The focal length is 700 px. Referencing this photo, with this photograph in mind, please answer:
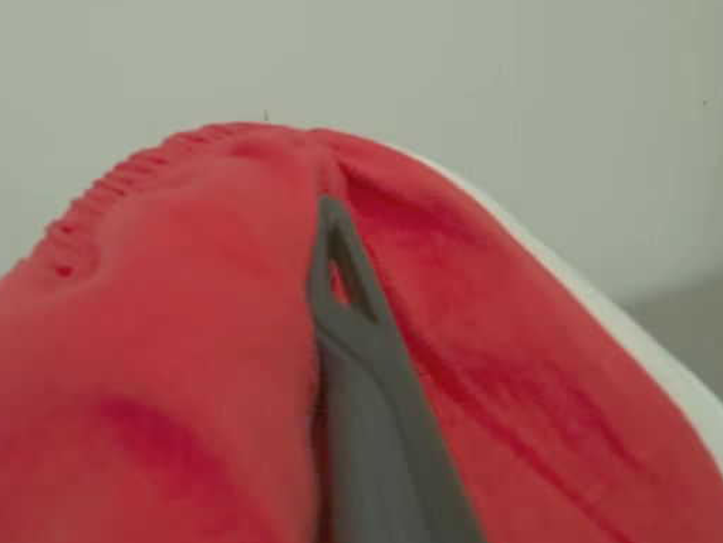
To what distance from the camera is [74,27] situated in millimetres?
433

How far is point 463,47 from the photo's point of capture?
22.32 inches

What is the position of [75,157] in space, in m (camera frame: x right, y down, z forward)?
(-0.206, -0.083, 0.479)

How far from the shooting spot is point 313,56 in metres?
0.52

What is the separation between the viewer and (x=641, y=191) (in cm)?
71.2

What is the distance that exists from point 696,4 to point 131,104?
1.638ft

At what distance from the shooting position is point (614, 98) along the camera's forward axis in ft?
2.13

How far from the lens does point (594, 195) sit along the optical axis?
2.278 ft

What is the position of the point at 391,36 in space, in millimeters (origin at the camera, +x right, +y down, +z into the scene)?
(24, -184, 535)

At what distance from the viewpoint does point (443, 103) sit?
0.58 meters

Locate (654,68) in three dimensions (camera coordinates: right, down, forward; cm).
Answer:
(26.2, -18.4, 64.9)

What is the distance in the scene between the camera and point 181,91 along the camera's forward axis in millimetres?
486

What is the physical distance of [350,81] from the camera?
53.9 centimetres
